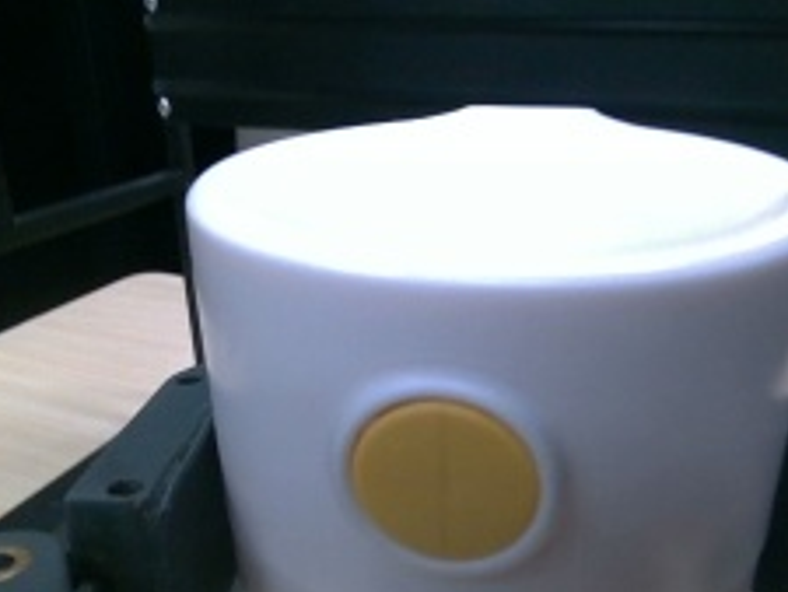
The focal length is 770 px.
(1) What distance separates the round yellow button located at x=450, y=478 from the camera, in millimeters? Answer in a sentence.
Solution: The estimated depth of the round yellow button located at x=450, y=478 from the camera is 59 millimeters.
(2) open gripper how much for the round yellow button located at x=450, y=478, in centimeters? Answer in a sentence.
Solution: For the round yellow button located at x=450, y=478, the width is 1.5 centimeters.
